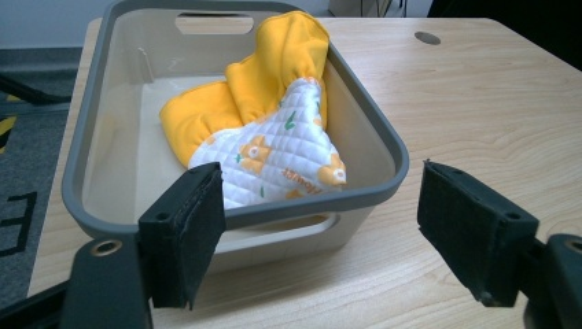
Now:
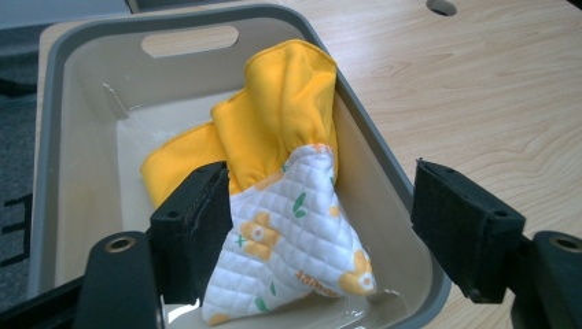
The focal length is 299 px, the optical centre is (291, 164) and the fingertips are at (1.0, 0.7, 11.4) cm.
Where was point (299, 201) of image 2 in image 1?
[290, 119]
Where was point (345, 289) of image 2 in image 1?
[322, 181]
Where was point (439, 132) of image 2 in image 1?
[420, 122]
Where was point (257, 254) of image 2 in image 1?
[251, 168]
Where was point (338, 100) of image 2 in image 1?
[330, 66]
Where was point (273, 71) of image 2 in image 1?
[279, 32]
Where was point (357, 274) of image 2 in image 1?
[333, 168]
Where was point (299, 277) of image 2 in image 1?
[285, 174]
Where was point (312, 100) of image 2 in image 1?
[307, 50]
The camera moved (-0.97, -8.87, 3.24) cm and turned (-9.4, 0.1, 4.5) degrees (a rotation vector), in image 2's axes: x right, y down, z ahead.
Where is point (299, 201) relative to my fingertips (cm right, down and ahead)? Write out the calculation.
In image 1: (290, 119)
Lens distortion: small
Corrected for the turn = (290, 119) rotated by (9.4, -0.1, -4.5) degrees = (284, 67)
Shift in y = 67 − 201 = -134 px
Pixels from centre = 67 − 164 = -97 px
Depth = (focal length × move down − pixels from centre × move ahead) ÷ shift = (299 × (-8.87) − (-97) × 3.24) ÷ (-134) = (-2652.13 − (-314.28)) ÷ (-134) = -2337.85 ÷ (-134) = 17.4 cm
Right of the camera = (x − centre x) × depth ÷ focal length = (299 − 291) × 17.4 ÷ 299 = 0.5 cm
Down from the camera = (y − centre y) × depth ÷ focal length = (201 − 164) × 17.4 ÷ 299 = 2.2 cm
Offset = (right, down, depth) − fingertips = (0.5, 2.2, 17.4) − (1.0, 0.7, 11.4) = (-0.5, 1.5, 6.0) cm
If I closed now, would that point be between the fingertips? no
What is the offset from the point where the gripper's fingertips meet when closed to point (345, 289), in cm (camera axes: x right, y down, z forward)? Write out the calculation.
In image 1: (322, 181)
Lens distortion: small
Corrected for the turn = (322, 181) rotated by (9.4, -0.1, -4.5) degrees = (321, 129)
Shift in y = 129 − 289 = -160 px
Pixels from centre = 129 − 164 = -35 px
Depth = (focal length × move down − pixels from centre × move ahead) ÷ shift = (299 × (-8.87) − (-35) × 3.24) ÷ (-160) = (-2652.13 − (-113.4)) ÷ (-160) = -2538.73 ÷ (-160) = 15.9 cm
Right of the camera = (x − centre x) × depth ÷ focal length = (345 − 291) × 15.9 ÷ 299 = 2.9 cm
Down from the camera = (y − centre y) × depth ÷ focal length = (289 − 164) × 15.9 ÷ 299 = 6.6 cm
Offset = (right, down, depth) − fingertips = (2.9, 6.6, 15.9) − (1.0, 0.7, 11.4) = (1.9, 5.9, 4.5) cm
If I closed now, would that point be between the fingertips? no
